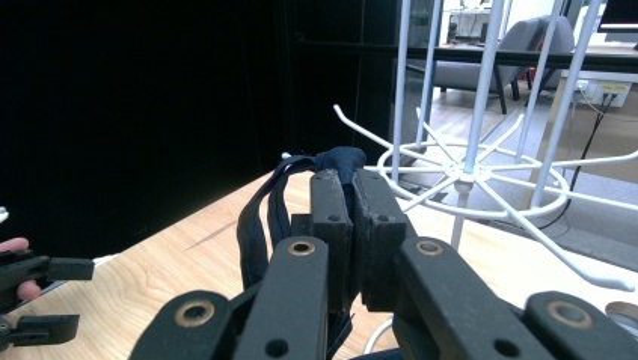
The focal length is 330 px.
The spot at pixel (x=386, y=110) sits 1.5 m from the camera.
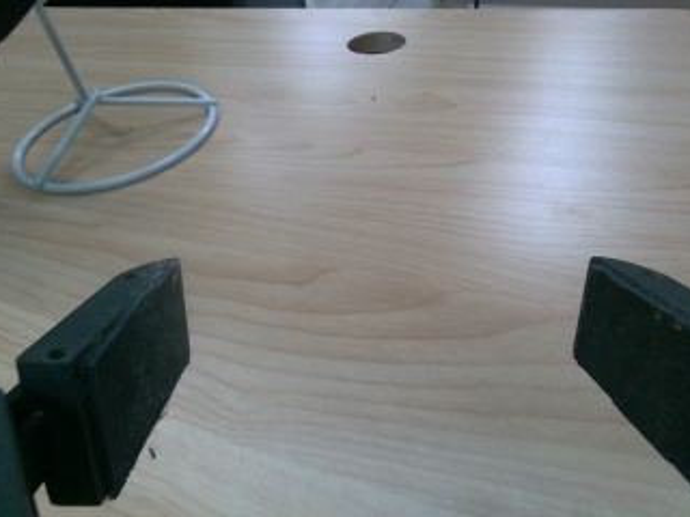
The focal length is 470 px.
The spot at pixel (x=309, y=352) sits 0.2 m from the camera.
